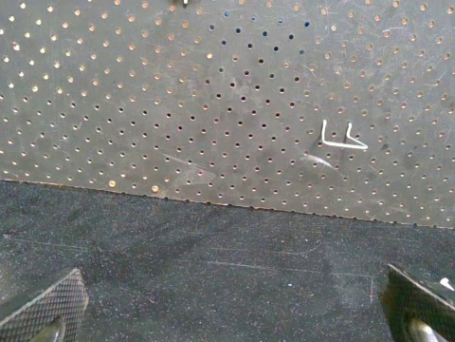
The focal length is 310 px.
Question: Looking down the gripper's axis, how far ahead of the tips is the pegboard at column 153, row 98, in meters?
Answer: 0.251

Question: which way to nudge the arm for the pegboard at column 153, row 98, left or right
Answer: left

